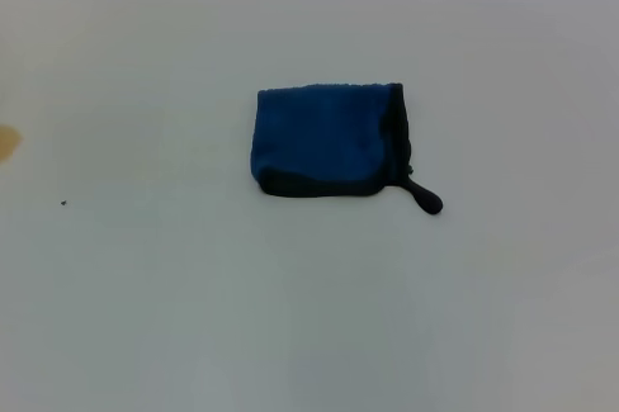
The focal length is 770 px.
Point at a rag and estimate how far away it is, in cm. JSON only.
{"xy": [331, 141], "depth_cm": 62.0}
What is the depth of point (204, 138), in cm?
63.6
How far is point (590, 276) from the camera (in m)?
0.557
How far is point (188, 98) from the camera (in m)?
0.662
